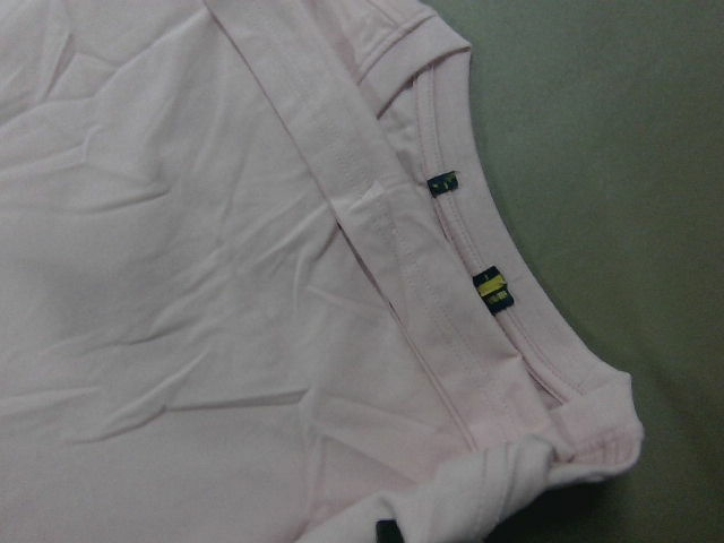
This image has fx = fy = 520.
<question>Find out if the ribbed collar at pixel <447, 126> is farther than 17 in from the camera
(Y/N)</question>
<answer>N</answer>
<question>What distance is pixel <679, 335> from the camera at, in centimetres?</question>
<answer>21.0 cm</answer>
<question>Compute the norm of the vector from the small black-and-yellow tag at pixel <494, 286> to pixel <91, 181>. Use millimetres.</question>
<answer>200 mm</answer>
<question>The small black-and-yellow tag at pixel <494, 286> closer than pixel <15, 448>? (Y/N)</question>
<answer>Y</answer>
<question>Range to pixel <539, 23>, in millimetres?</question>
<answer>221 mm</answer>
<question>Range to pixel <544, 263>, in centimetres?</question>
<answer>22.0 cm</answer>
